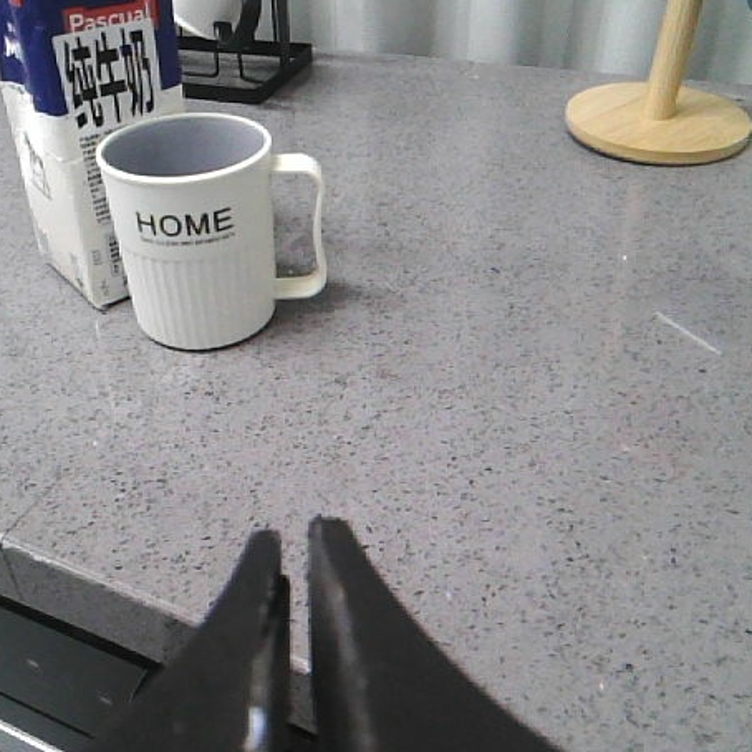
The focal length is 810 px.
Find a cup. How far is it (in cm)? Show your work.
Pixel: (174, 250)
Endpoints: (196, 113), (250, 335)
Apparent size = √((250 − 196)² + (335 − 113)²) = 228 px
Real size ≈ 11.1 cm
Distance from the camera = focal length × real size / apparent size = 810 × 11.1 / 228 = 39.4 cm
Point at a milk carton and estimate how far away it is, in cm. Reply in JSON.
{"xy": [86, 53], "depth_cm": 37.9}
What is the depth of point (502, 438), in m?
0.342
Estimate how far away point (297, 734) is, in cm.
10.1
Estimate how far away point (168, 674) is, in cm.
7.6
